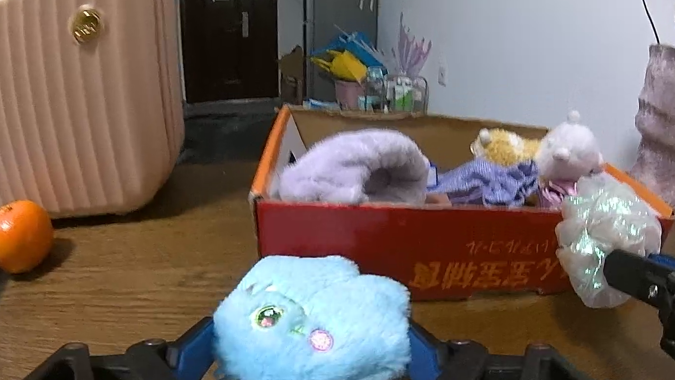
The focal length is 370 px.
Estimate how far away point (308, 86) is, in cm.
271.8
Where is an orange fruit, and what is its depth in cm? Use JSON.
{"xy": [20, 232], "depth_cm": 22.1}
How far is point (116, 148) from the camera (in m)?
0.266
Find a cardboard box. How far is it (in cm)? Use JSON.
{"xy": [458, 250], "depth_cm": 19.7}
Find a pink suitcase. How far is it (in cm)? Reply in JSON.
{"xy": [50, 89], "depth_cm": 22.8}
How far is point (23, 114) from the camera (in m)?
0.232
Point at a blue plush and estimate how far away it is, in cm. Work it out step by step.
Pixel: (306, 332)
Edges: (215, 335), (408, 333)
Apparent size = √((408 - 215)² + (335 - 333)²) = 193 px
True size ≈ 7.3 cm
Distance from the camera = focal length × true size / apparent size = 370 × 7.3 / 193 = 14.0 cm
